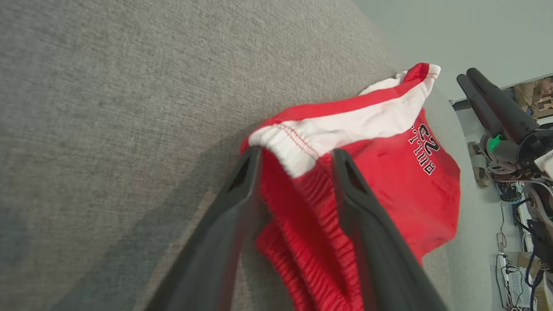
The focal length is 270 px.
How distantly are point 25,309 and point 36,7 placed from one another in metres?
0.098

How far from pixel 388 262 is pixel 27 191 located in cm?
10.6

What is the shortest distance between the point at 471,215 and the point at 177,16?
509 millimetres

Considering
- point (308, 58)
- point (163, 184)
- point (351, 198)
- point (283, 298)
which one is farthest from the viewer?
point (308, 58)

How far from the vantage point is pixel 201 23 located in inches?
5.25

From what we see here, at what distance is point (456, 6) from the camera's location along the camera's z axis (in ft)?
2.073

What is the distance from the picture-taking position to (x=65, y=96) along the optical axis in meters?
0.091

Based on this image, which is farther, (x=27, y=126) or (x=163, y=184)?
(x=163, y=184)

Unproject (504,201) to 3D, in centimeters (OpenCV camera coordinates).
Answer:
(236.0, 48.2, 258.2)

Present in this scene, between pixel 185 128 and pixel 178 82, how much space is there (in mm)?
22

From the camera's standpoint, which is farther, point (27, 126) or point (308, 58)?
point (308, 58)

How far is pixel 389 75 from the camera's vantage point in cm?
29.9

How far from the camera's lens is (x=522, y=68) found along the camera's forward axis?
853mm

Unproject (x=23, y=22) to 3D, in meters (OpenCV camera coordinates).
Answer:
(-0.086, -0.045, 0.086)

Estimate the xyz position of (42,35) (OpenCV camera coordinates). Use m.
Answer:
(-0.081, -0.041, 0.089)

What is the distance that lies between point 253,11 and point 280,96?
5.7 centimetres

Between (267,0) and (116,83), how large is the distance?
0.120 m

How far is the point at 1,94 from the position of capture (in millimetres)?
80

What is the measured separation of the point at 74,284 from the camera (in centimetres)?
8.6

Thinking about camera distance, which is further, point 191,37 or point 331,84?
point 331,84

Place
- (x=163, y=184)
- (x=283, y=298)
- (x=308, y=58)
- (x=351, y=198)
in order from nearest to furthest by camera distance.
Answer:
(x=351, y=198)
(x=163, y=184)
(x=283, y=298)
(x=308, y=58)

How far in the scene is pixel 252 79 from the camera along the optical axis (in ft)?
0.489

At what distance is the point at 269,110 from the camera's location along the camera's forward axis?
15.3 cm
